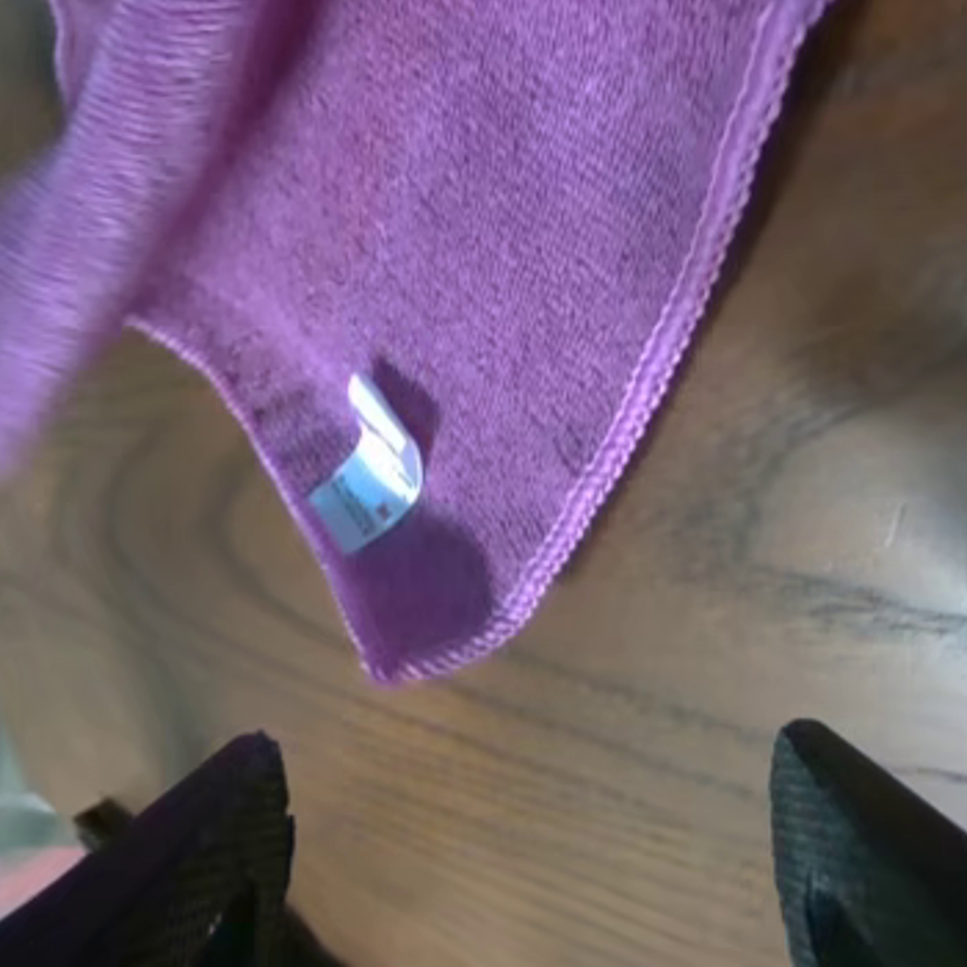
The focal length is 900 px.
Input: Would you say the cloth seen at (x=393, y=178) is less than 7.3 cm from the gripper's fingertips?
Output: Nope
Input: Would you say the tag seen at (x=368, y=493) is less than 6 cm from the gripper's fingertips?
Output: Nope
